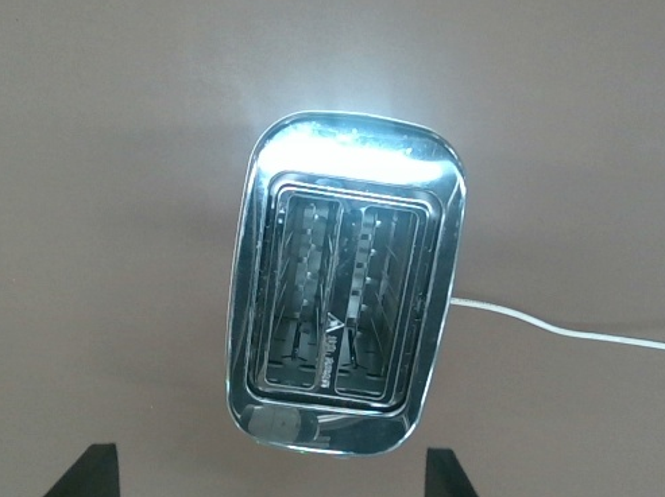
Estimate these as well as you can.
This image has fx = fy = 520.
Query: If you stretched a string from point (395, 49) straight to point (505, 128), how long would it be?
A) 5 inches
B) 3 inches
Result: A
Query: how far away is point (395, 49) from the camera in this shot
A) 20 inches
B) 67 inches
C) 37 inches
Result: A
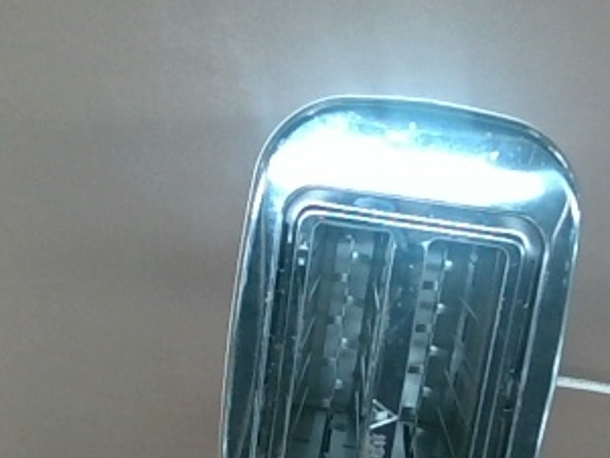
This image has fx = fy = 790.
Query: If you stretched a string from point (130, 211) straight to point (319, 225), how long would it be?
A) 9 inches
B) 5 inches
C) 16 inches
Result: A
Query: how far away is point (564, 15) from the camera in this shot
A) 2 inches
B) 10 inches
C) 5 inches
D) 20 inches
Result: D
